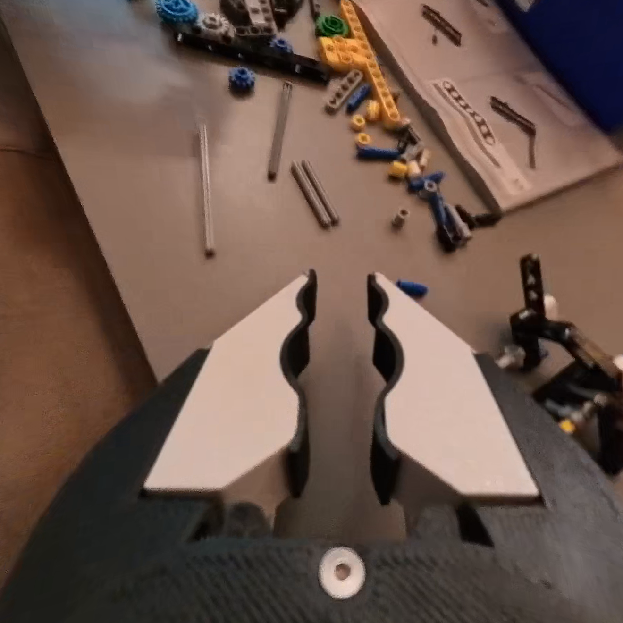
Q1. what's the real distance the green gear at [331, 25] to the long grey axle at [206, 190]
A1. 14.6 cm

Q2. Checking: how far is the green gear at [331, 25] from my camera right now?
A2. Estimated at 23.5 cm.

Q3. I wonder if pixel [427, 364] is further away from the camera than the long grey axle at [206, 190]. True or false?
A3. false

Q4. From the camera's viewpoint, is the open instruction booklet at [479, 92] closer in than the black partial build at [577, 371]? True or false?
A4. false

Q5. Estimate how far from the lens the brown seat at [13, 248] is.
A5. The brown seat at [13, 248] sits about 16.6 cm away.

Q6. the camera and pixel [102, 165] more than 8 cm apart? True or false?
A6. true

